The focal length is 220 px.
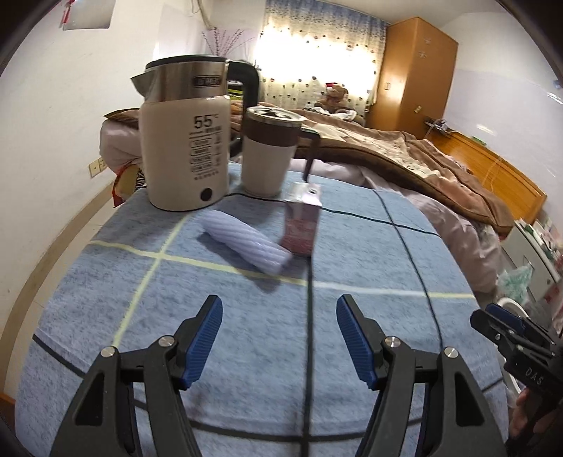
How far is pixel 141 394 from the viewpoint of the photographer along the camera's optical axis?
10.9cm

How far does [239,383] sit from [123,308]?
126 millimetres

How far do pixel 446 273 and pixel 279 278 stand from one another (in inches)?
10.59

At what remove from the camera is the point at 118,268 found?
188 millimetres

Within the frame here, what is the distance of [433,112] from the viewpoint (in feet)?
4.810

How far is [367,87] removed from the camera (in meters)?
1.952

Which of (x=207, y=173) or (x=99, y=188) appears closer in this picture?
(x=207, y=173)

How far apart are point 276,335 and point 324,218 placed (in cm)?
20.0

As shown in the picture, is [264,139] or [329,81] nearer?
[264,139]

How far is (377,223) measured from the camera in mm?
336

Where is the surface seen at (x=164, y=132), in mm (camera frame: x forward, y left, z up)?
(213, 139, 134)

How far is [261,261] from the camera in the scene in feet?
0.685

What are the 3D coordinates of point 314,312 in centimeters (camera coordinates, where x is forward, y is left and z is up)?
(19.7, -3.5, -6.7)

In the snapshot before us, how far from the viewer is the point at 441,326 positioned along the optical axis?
19.2 centimetres

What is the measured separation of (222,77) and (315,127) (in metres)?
1.149

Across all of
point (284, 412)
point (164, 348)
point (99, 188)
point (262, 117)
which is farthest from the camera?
point (99, 188)

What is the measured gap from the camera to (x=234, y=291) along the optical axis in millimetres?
201

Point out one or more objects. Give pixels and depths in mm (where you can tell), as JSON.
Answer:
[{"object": "pale purple foam net sleeve", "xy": [248, 241]}, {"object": "lidded mug", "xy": [269, 154], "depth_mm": 292}, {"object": "blue checked tablecloth", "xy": [225, 316]}, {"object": "pink drink carton", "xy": [302, 219], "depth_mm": 218}]
